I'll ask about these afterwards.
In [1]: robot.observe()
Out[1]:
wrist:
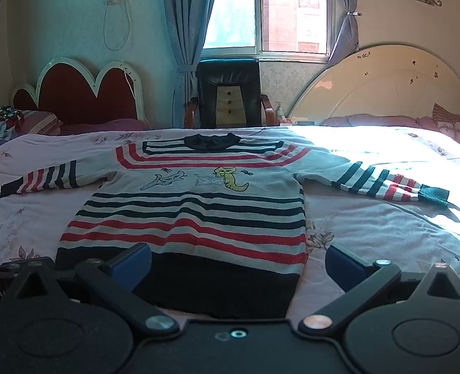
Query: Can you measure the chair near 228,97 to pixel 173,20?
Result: 70.7 cm
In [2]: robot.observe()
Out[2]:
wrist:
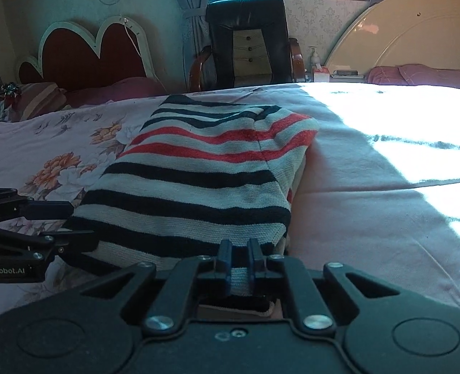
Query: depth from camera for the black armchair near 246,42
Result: 139.4 cm
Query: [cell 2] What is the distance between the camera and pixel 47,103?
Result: 151.6 cm
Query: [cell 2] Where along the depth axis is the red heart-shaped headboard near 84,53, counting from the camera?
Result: 162.3 cm
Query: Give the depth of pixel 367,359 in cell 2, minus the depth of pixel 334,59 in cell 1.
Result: -171.4 cm
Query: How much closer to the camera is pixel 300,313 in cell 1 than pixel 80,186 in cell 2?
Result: 5.0 cm
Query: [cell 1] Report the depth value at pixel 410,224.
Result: 42.6 cm
